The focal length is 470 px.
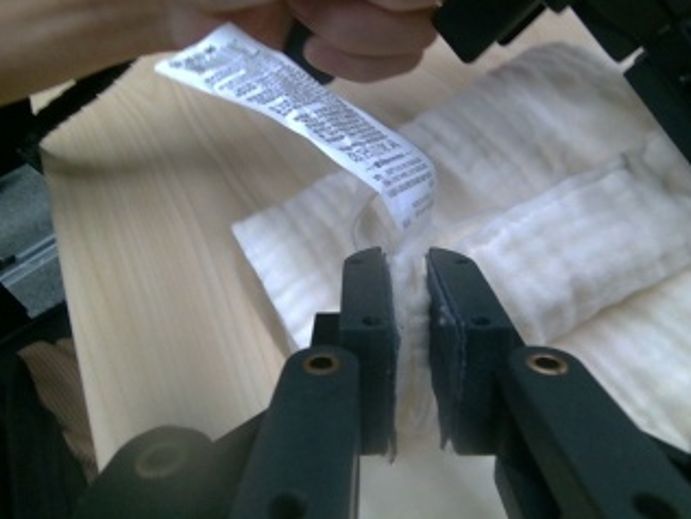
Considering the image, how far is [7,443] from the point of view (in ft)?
0.87

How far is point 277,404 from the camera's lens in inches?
2.43

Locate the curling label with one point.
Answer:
[325,107]

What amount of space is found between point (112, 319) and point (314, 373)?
149 mm

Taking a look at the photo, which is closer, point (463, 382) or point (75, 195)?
point (463, 382)

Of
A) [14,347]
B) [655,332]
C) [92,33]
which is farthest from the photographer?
[14,347]

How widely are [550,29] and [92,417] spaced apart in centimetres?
25.3

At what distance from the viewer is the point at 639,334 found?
0.13m

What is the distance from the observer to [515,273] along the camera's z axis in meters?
0.13

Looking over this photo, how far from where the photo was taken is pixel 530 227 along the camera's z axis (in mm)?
134

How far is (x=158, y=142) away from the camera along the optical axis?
0.832 feet

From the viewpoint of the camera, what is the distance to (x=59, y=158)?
271 millimetres

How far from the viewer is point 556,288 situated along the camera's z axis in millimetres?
119

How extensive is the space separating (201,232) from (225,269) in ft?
0.09

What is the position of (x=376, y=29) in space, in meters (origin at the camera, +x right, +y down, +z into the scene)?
(0.011, -0.080, 0.165)

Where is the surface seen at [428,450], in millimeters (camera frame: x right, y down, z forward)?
(23, 52, 128)

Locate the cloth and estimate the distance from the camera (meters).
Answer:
[578, 249], 0.124 meters

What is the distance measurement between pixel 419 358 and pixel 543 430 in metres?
0.04

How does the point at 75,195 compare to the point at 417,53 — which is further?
the point at 75,195
